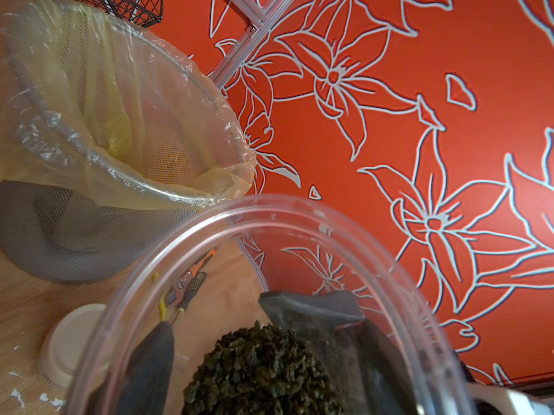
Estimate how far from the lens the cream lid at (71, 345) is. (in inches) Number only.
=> 10.1
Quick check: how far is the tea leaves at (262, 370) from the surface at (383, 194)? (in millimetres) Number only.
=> 594
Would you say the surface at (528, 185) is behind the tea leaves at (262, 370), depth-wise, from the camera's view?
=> yep
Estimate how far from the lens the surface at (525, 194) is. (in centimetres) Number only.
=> 49.2
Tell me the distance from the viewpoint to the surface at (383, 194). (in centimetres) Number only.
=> 59.5
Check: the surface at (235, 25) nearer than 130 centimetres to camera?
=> yep
